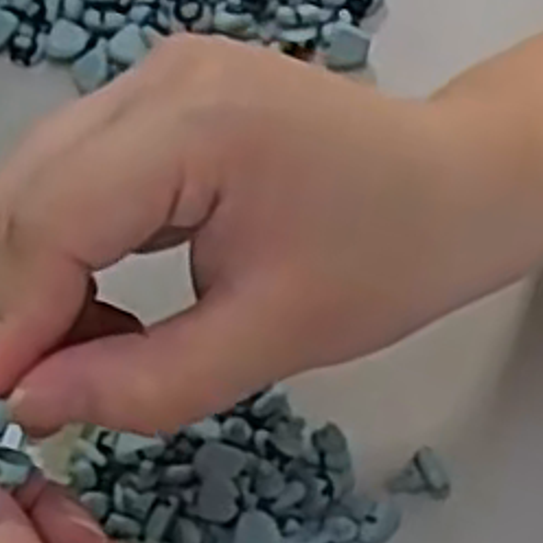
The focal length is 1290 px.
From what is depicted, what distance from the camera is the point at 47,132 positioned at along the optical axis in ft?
0.808

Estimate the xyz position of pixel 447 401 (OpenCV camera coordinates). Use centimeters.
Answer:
(4.4, 3.3, 33.4)

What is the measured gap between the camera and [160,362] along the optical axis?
238mm

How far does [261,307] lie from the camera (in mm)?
242

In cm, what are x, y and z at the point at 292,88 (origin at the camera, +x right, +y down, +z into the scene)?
(0.4, -3.4, 24.6)

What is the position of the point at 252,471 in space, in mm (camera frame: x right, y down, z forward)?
(-5, 49, 317)

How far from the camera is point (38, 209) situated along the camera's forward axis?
0.235 metres

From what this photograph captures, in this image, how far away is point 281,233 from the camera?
23.8 cm

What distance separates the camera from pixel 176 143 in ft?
0.759

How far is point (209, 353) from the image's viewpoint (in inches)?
9.45

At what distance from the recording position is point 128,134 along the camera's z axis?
0.232 meters

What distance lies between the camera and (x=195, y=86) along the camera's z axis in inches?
9.26
